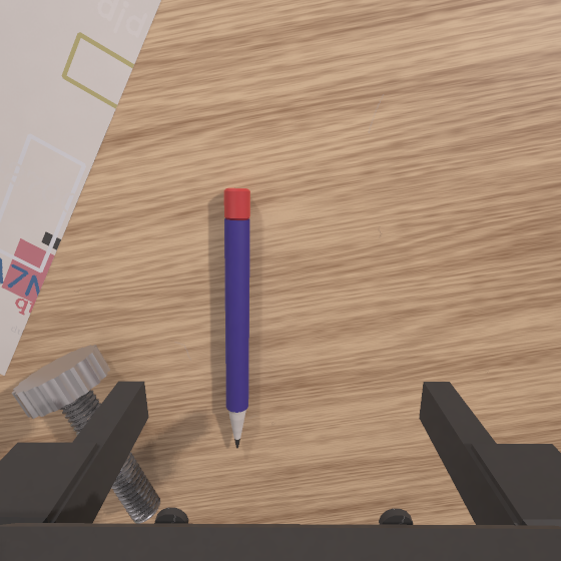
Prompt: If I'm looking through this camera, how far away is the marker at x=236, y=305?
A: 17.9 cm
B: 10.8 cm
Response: A

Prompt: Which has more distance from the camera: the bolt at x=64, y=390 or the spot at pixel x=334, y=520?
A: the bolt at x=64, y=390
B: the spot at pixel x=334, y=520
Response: B

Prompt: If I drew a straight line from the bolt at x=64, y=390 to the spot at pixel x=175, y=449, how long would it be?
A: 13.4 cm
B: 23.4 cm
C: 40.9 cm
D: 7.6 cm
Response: D

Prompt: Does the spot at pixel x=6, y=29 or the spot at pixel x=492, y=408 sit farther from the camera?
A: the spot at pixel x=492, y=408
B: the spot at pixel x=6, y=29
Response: A

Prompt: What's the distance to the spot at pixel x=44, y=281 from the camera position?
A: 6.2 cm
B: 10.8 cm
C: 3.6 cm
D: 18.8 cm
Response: D

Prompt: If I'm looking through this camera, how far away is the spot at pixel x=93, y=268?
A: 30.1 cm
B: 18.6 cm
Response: B

